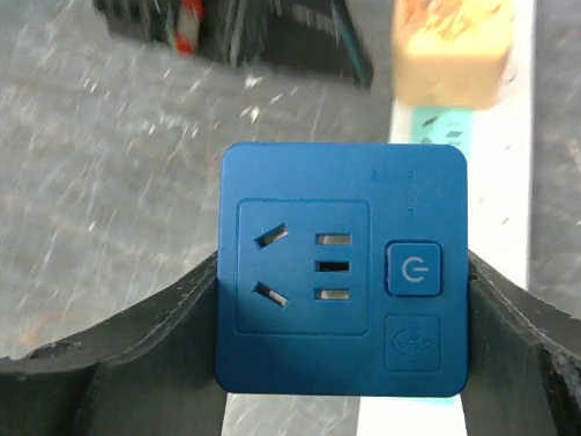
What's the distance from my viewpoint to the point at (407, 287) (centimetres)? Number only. 11.1
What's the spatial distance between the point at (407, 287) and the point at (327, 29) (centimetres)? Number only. 12.7
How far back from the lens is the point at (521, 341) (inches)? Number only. 3.1
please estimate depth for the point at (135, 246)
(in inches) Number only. 13.1
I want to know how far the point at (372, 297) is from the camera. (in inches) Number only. 4.5
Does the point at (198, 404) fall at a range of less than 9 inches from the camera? yes
